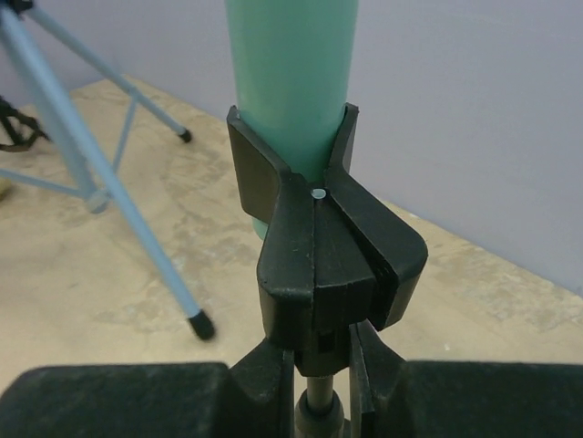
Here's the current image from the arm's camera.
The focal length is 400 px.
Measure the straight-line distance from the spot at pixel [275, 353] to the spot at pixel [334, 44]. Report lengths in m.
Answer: 0.080 m
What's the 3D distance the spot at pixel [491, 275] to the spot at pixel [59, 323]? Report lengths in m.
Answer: 0.449 m
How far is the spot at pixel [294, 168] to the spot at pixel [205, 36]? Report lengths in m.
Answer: 0.576 m
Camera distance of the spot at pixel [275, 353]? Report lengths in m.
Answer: 0.094 m
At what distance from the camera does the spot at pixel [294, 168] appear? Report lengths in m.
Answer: 0.125 m
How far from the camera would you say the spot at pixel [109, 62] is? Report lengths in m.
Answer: 0.863 m
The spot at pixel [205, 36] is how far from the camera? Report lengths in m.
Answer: 0.620 m
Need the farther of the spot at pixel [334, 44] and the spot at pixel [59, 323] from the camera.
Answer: the spot at pixel [59, 323]
